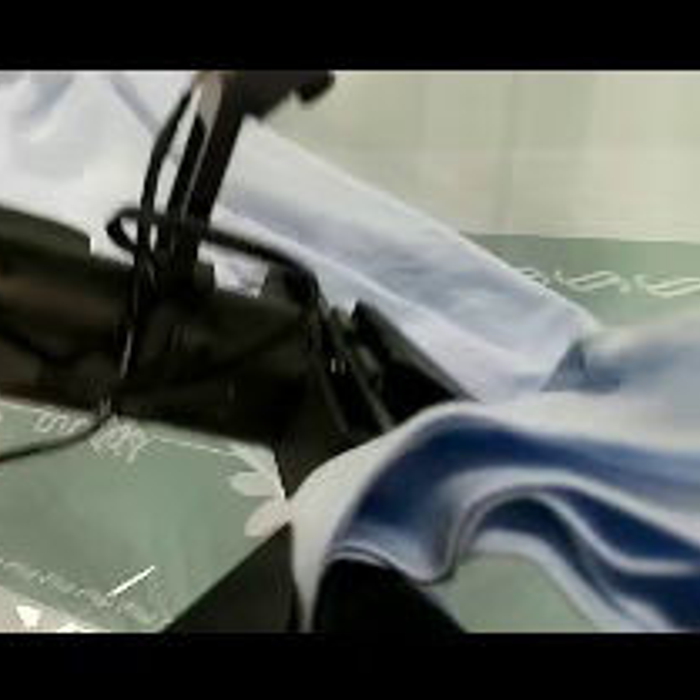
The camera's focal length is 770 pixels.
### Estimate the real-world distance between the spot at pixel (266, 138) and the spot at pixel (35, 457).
269 millimetres

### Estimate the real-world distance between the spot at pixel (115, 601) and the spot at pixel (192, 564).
72 millimetres

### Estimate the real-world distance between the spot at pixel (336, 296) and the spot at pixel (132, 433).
171 millimetres

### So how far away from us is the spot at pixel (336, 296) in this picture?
405 millimetres

